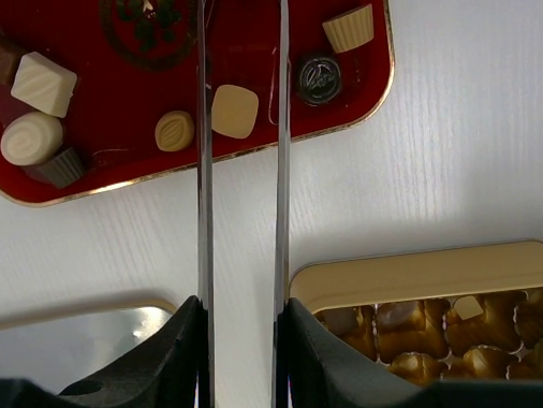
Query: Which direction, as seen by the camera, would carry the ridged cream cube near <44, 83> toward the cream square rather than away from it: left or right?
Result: right
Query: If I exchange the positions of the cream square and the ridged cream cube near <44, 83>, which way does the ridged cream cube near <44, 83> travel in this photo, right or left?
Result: right
